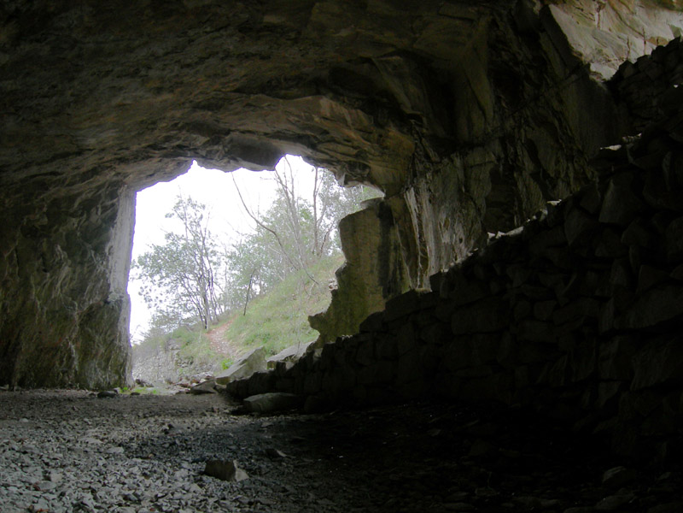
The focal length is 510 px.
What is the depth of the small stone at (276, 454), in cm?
322.1
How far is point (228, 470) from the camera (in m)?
2.743
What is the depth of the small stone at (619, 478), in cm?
201.4
